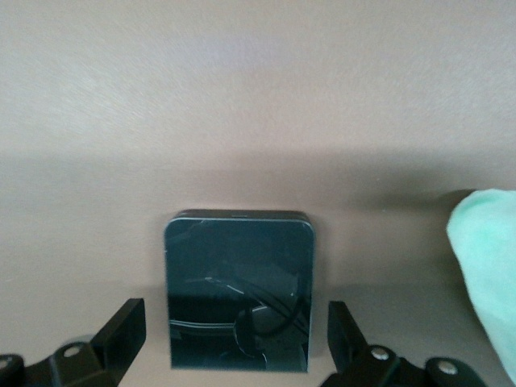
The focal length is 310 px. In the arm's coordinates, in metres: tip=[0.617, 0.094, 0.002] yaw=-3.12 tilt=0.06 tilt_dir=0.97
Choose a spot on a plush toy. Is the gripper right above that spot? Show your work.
Plush toy: pixel (487, 258)
Where the gripper would land: (239, 308)
Error right in the image ≈ 0.105 m
Error up in the image ≈ 0.038 m
Image right, in the arm's axes = (cos(yaw), sin(yaw)) = (cos(-3.12), sin(-3.12)) = (-1.000, -0.022)
Image up, in the arm's axes = (-sin(yaw), cos(yaw)) = (0.022, -1.000)
Move = error right × image right + error up × image up = 0.105 × (-1.000, -0.022) + 0.038 × (0.022, -1.000) = (-0.104, -0.040) m
New position = tip + move = (0.617, 0.094) + (-0.104, -0.040) = (0.513, 0.054) m
Length of the move = √((-0.104)² + (-0.040)²) = 0.111 m
Lined up (within 0.02 m)? 0.111 ≥ 0.02, so no
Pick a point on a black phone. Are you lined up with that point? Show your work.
Black phone: pixel (239, 291)
Where the gripper would land: (239, 308)
Error right in the image ≈ 0.000 m
Error up in the image ≈ 0.014 m
Image right, in the arm's axes = (cos(yaw), sin(yaw)) = (cos(-3.12), sin(-3.12)) = (-1.000, -0.022)
Image up, in the arm's axes = (-sin(yaw), cos(yaw)) = (0.022, -1.000)
Move = error right × image right + error up × image up = 0.000 × (-1.000, -0.022) + 0.014 × (0.022, -1.000) = (0.000, -0.014) m
New position = tip + move = (0.617, 0.094) + (0.000, -0.014) = (0.617, 0.080) m
Length of the move = √(0.000² + (-0.014)²) = 0.014 m
Lined up (within 0.02 m)? 0.014 < 0.02, so yes
